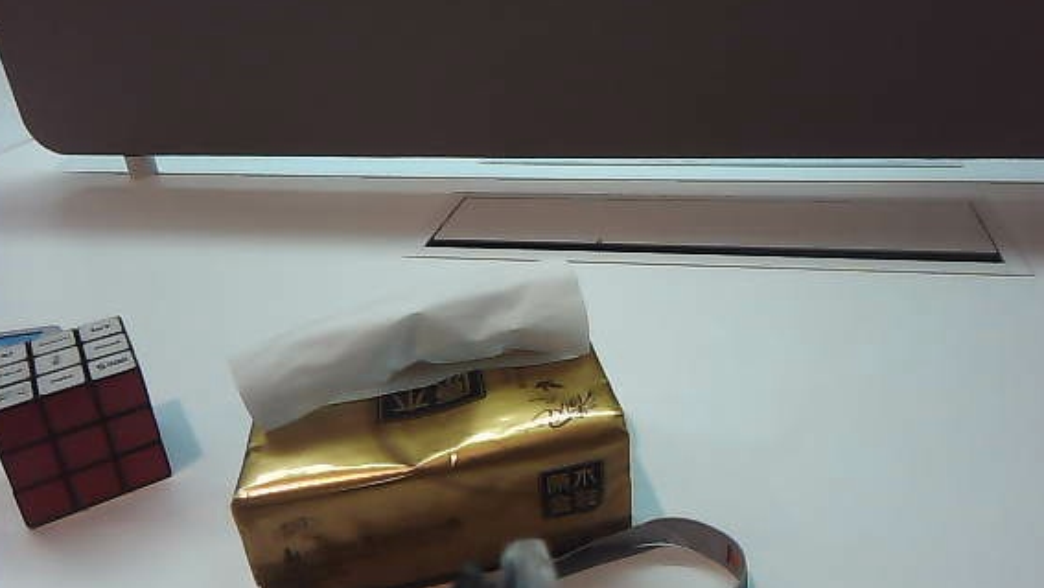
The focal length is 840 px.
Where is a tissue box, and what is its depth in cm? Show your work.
Location: (365, 500)
Opposite edges: (240, 529), (626, 434)
Apparent size = √((626 − 240)² + (529 − 434)²) = 398 px
Physical size ≈ 13.2 cm
Distance from the camera = focal length × physical size ÷ apparent size = 840 × 13.2 ÷ 398 = 27.9 cm
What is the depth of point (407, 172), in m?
0.723
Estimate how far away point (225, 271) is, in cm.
56.4
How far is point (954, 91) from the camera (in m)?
0.590
